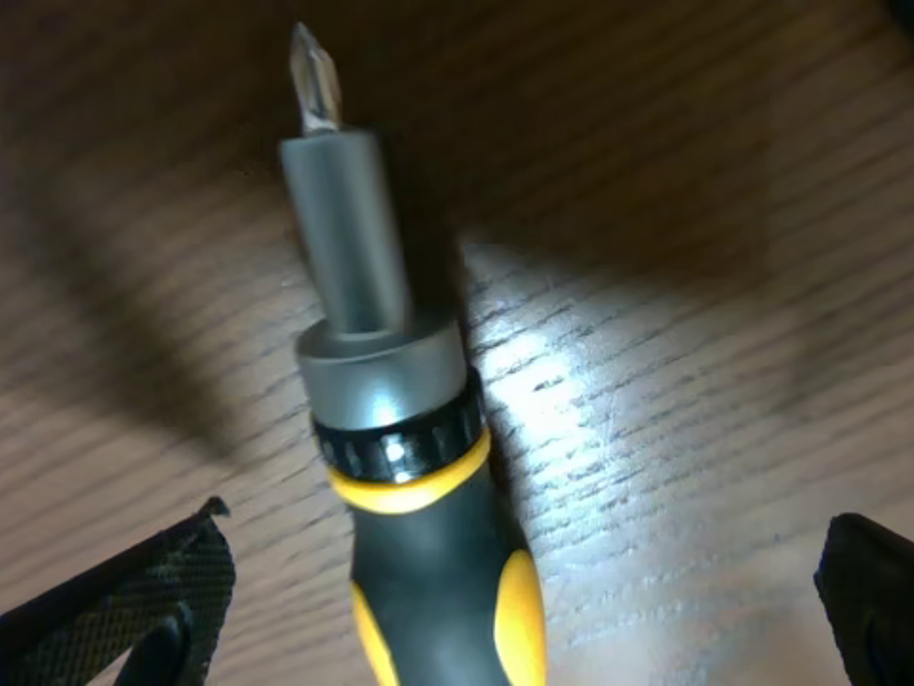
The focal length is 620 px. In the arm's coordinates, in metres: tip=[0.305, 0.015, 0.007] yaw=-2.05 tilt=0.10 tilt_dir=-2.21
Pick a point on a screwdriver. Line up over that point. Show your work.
Screwdriver: at (446, 597)
Going straight down, the gripper lands at: (518, 567)
Offset right in the image ≈ -0.011 m
Offset up in the image ≈ 0.002 m
Image right, in the arm's axes = (cos(yaw), sin(yaw)) = (cos(-2.05), sin(-2.05)) = (-0.461, -0.887)
Image up, in the arm's axes = (-sin(yaw), cos(yaw)) = (0.887, -0.461)
Move = offset right × image right + offset up × image up = -0.011 × (-0.461, -0.887) + 0.002 × (0.887, -0.461) = (0.007, 0.009) m
Target = tip + move = (0.305, 0.015) + (0.007, 0.009) = (0.312, 0.024) m
Distance to move = √(0.007² + 0.009²) = 0.011 m
Lined up before moving (within 0.02 m)? 0.011 < 0.02, so yes
